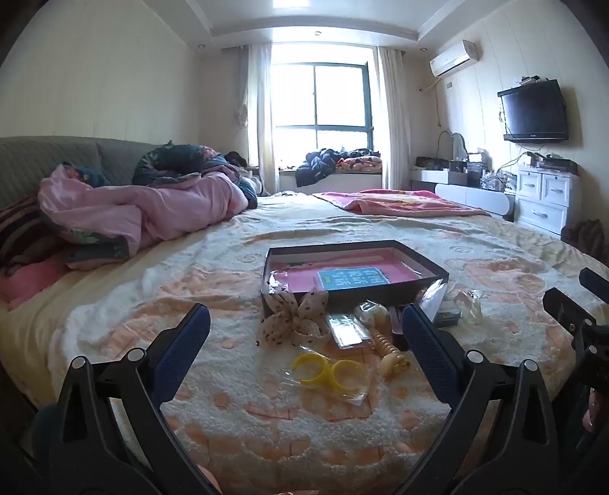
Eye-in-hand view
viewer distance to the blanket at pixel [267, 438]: 5.6 inches
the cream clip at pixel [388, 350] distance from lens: 8.6 inches
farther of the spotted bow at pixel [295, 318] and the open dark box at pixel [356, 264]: the open dark box
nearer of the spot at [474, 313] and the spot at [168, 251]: the spot at [474, 313]
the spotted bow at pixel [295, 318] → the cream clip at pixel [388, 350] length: 4.5 inches
